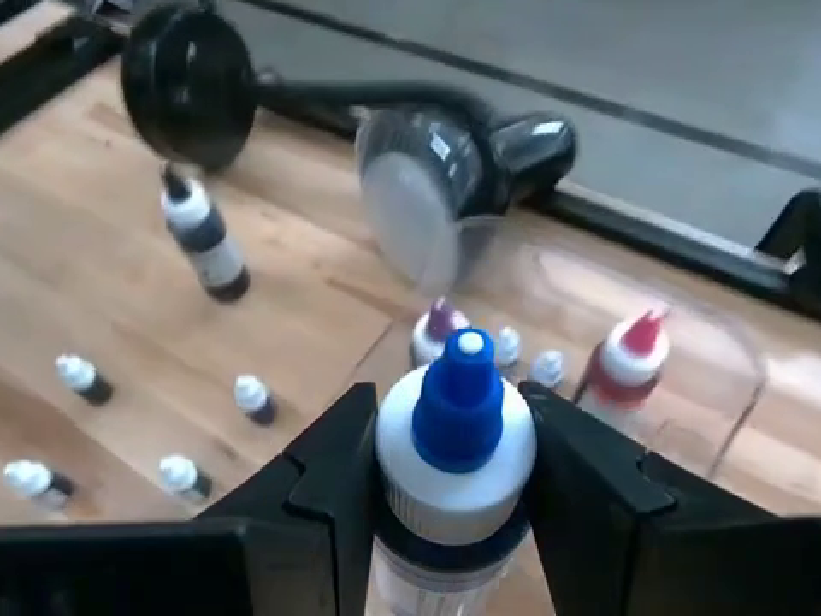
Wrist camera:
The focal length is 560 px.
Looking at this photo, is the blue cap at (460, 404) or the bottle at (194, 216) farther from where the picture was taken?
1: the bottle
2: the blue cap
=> 1
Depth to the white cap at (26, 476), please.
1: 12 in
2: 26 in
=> 1
